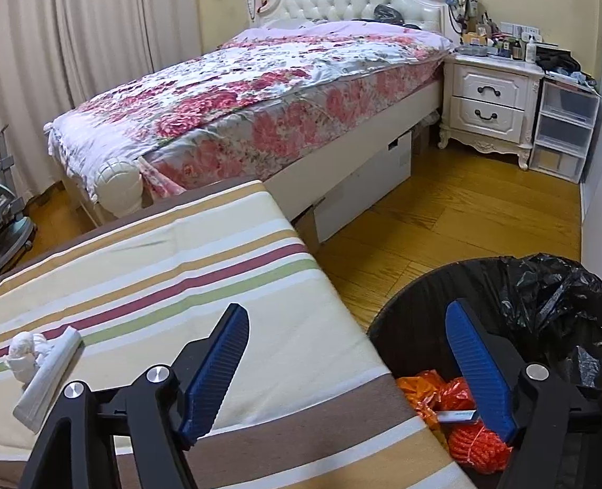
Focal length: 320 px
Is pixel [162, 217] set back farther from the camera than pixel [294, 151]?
no
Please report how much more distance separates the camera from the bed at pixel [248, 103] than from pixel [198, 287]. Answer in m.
Looks like 0.462m.
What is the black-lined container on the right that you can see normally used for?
It is normally used for collecting rubbish.
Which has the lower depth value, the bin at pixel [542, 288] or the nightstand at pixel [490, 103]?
The bin, it seems.
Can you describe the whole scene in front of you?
I'm looking at a bedroom with a wooden floor, where a bed with floral bedding stands near a white bedside cabinet and a small set of clear drawers. Close to my grippers there is a surface with a striped cover, holding a crumpled white item and a pale flat object. Beside it is a bin lined with a black bag, with some orange and red items inside.
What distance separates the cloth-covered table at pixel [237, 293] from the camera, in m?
Its depth is about 0.223m.
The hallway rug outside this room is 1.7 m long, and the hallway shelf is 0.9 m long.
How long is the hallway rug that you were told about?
1.7 m long.
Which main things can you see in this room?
I can see a bed, a bedside cabinet, clear plastic drawers, a striped cover, a black-lined bin and a curtain.
